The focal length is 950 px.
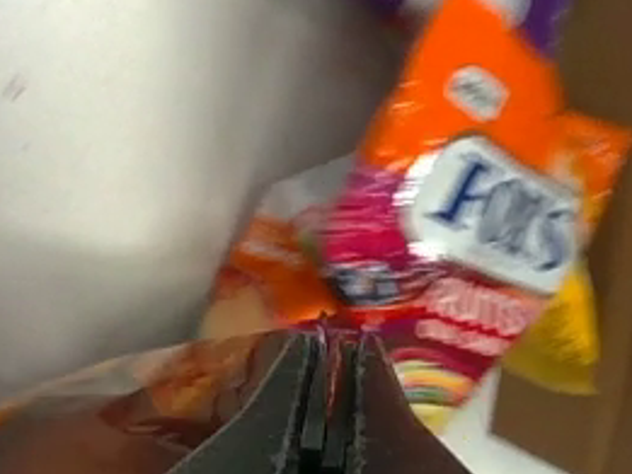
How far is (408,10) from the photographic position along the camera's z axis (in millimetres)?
248

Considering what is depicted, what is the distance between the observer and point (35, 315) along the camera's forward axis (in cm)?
24.6

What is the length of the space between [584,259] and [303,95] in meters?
0.137

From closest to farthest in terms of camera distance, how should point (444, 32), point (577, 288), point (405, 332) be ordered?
point (444, 32) → point (405, 332) → point (577, 288)

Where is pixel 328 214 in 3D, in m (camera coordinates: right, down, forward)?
(0.003, -0.006, 0.245)

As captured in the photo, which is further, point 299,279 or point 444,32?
point 299,279

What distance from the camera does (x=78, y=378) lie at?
0.252 m

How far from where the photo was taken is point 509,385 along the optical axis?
389 millimetres

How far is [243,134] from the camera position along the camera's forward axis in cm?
27.0

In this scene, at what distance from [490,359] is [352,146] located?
79mm

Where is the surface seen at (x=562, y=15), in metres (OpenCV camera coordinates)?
(0.088, -0.079, 0.331)

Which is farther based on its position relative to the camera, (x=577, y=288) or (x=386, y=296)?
(x=577, y=288)

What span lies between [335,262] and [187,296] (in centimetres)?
5.5

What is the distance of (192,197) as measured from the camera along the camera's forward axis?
0.265 m

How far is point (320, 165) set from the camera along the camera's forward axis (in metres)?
0.292

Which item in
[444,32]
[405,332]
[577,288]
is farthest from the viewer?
[577,288]

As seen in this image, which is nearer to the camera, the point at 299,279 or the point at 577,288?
the point at 299,279

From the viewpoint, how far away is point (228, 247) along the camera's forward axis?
279mm

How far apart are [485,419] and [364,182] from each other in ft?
0.640

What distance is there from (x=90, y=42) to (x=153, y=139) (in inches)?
1.22

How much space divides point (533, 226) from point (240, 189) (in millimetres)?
89

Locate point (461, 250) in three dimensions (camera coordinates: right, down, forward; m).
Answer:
(0.040, 0.004, 0.257)

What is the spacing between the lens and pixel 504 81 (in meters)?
0.255
